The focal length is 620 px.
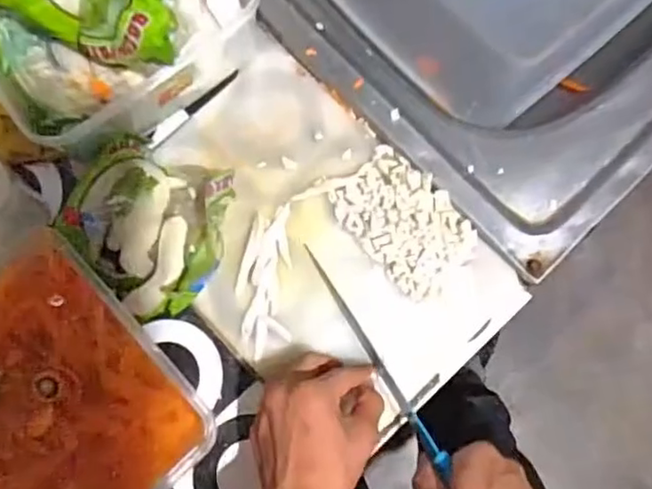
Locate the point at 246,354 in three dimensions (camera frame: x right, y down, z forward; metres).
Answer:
(-0.061, 0.085, 0.481)

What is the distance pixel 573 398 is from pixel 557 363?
3.05 inches

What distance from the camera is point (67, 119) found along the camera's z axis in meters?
0.46

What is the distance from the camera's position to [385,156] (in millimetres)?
502

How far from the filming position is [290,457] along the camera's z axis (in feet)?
1.30

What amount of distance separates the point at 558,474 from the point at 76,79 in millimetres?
1154

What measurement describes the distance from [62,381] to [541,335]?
1.03 metres

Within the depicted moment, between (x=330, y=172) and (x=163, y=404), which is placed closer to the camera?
(x=163, y=404)

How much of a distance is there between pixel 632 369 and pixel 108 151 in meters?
1.18

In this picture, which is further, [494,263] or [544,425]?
[544,425]

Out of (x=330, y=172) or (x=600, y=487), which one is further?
(x=600, y=487)

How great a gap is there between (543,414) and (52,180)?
42.04 inches

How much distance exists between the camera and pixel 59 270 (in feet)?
1.46

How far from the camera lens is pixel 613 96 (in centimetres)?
51.3

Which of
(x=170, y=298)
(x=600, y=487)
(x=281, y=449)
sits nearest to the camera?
(x=281, y=449)

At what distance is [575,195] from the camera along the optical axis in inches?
19.53

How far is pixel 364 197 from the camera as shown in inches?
19.48

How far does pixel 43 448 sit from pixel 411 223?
312 mm

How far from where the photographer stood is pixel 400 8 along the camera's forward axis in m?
0.55

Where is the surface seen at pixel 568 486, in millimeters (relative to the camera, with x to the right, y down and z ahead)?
(479, 478, 1229)

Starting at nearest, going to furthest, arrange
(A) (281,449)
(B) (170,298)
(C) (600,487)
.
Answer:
(A) (281,449)
(B) (170,298)
(C) (600,487)

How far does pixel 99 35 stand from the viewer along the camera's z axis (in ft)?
1.43

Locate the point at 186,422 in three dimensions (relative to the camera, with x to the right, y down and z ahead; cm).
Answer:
(-9.7, 12.4, 43.4)
